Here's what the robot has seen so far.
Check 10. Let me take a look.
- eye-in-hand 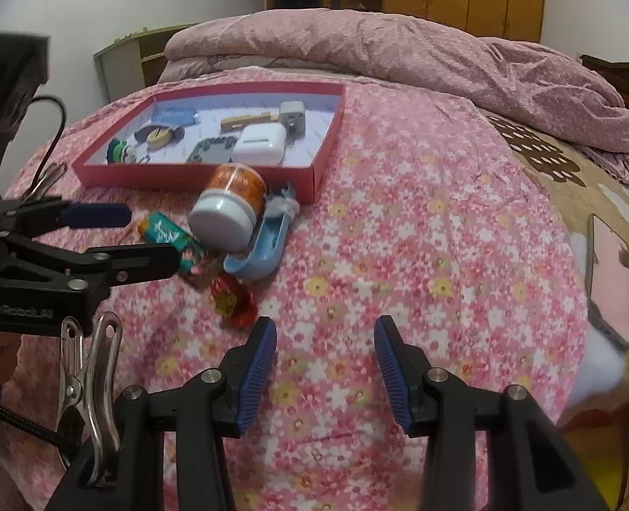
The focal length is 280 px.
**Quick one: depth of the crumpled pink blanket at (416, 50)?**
Around 51.9cm.

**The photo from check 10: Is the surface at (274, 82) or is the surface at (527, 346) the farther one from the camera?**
The surface at (274, 82).

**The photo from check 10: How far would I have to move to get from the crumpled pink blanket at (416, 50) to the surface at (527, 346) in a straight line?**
Around 71.0cm.

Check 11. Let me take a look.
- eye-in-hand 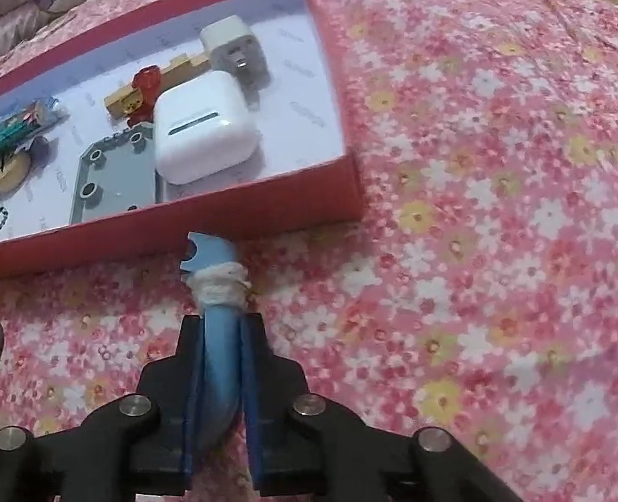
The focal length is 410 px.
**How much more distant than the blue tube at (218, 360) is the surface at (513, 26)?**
Around 6.3cm.

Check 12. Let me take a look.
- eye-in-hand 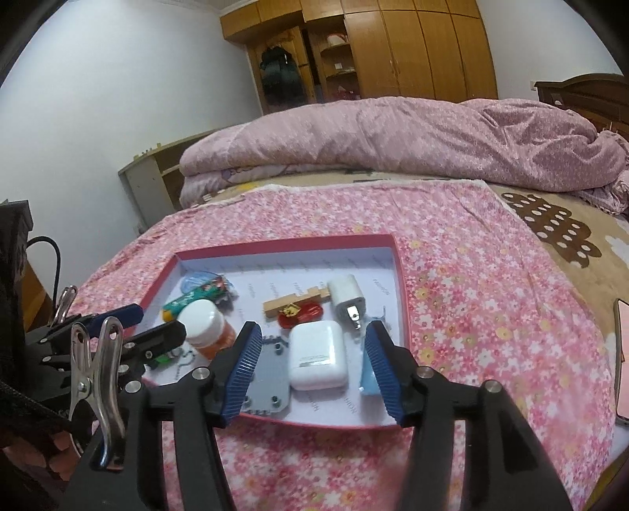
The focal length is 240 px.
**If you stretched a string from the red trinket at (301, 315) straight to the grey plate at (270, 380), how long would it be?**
Around 6.2cm.

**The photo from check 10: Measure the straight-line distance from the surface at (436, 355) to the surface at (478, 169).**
Around 19.1cm.

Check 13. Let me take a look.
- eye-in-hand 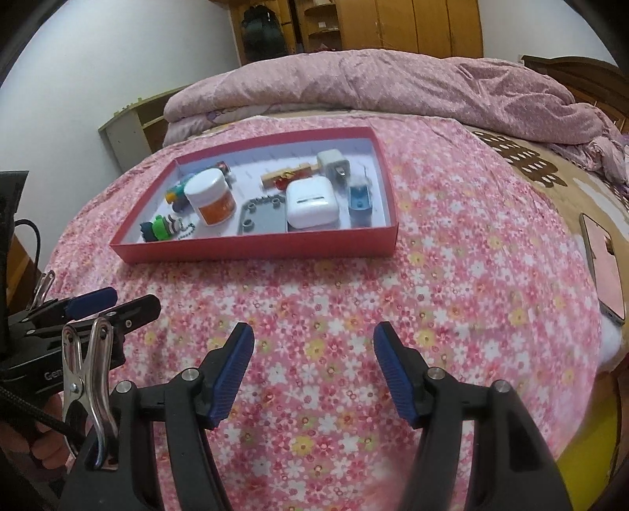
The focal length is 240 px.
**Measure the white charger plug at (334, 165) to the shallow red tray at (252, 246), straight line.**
Around 11.3cm.

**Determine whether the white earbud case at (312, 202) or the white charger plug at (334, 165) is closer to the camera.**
The white earbud case.

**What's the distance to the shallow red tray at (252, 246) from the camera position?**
Around 17.3cm.

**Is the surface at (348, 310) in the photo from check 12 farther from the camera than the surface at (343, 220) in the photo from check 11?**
Yes.

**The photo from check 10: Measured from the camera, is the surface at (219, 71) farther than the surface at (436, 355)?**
Yes.

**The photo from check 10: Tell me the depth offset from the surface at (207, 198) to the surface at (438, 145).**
Around 9.3cm.

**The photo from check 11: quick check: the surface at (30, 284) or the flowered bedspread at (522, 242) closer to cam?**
The flowered bedspread at (522, 242).

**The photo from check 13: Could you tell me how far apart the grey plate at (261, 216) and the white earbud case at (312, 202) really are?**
Around 5.3cm.

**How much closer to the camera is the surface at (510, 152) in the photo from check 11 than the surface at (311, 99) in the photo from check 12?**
243.5cm.

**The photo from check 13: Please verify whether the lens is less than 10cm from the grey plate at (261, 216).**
No.

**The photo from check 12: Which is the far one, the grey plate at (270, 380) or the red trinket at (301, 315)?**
The red trinket.

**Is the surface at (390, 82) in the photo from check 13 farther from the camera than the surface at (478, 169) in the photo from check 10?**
Yes.

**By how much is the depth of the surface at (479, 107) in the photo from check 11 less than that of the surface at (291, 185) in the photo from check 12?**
47.3cm.

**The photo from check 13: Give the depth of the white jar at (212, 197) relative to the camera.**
Around 19.7cm.

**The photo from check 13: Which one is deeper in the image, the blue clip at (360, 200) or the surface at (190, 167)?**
The surface at (190, 167).

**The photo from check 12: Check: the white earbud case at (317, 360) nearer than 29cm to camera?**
Yes.

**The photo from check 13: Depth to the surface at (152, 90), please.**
Around 123.8cm.

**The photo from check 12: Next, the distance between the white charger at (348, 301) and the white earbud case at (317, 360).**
Around 5.3cm.

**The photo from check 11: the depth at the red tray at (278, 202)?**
Around 12.5cm.

